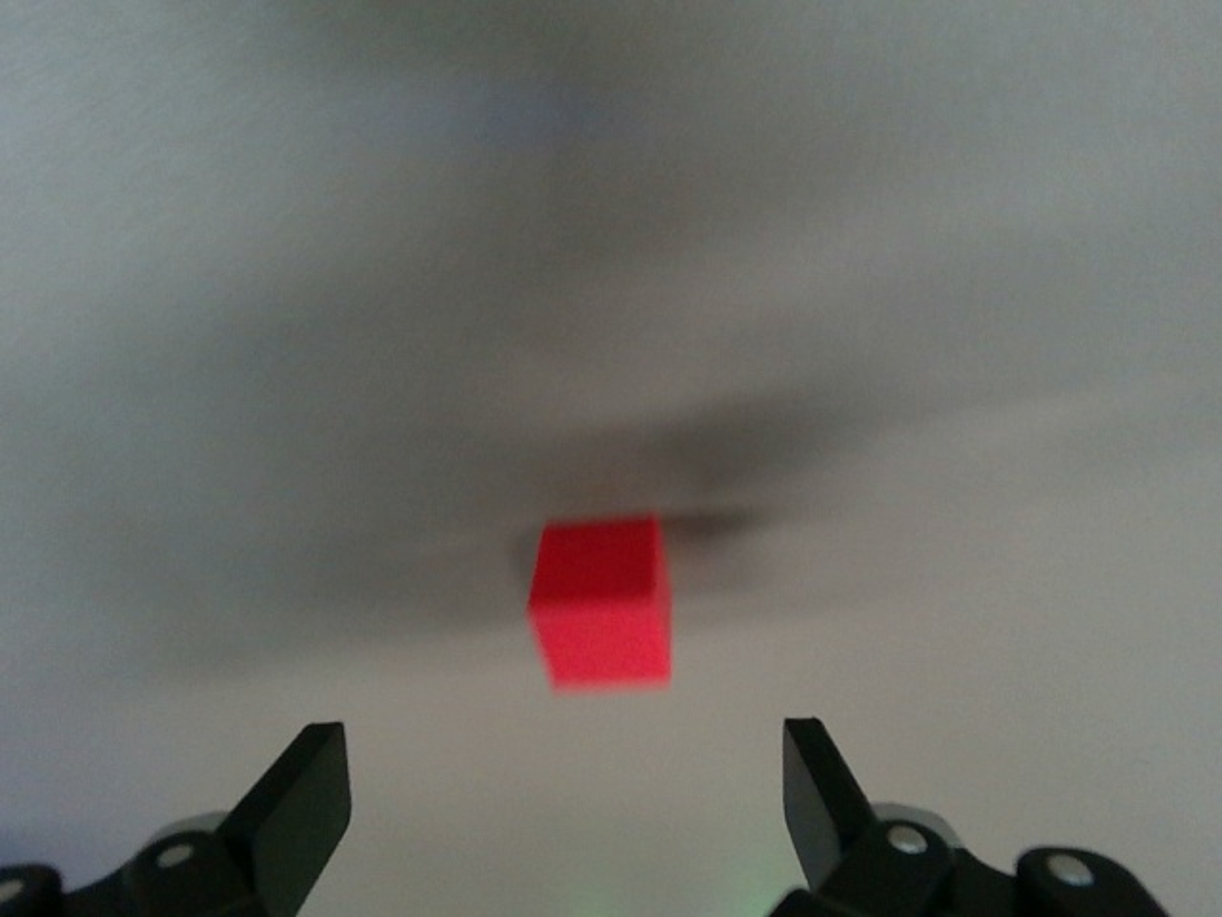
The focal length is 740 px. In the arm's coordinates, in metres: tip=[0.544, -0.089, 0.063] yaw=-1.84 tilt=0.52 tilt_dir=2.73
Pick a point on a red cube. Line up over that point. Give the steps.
Red cube: pixel (600, 591)
Going straight down, the gripper lands at: (597, 510)
Offset right in the picture ≈ 0.003 m
Offset up in the picture ≈ -0.006 m
Picture right, in the arm's axes = (cos(yaw), sin(yaw)) = (cos(-1.84), sin(-1.84)) = (-0.266, -0.964)
Picture up, in the arm's axes = (-sin(yaw), cos(yaw)) = (0.964, -0.266)
Move = offset right × picture right + offset up × picture up = 0.003 × (-0.266, -0.964) + (-0.006) × (0.964, -0.266) = (-0.007, -0.001) m
New position = tip + move = (0.544, -0.089) + (-0.007, -0.001) = (0.537, -0.090) m
Distance to move = √((-0.007)² + (-0.001)²) = 0.007 m
Lined up before the move (within 0.02 m)? 0.007 < 0.02, so yes
